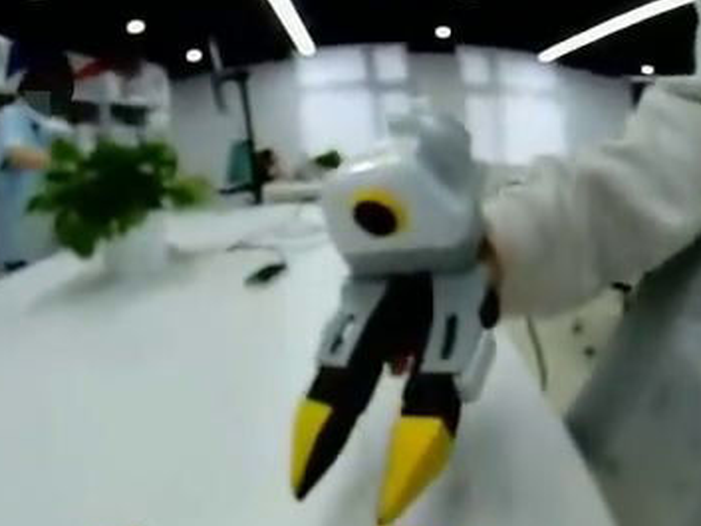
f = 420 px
Prompt: What's the distance to the spot at pixel column 124, row 90 from the camera position? Give it in cm.
Response: 345.4

Prompt: How far is the spot at pixel column 88, row 205 from me, looking through this camera? Give it in cm.
Response: 64.3

Prompt: How far is the spot at pixel column 582, row 489 away from the spot at pixel column 477, row 505? Give it in cm.
Response: 7.8

Prompt: Looking at this photo, what's the depth of the spot at pixel column 582, row 489? Give it in cm.
Response: 21.5

Prompt: Going by depth from the camera, is the potted plant seen at column 108, row 195 the nearer one relative to the spot at pixel column 128, row 131?
Response: Yep

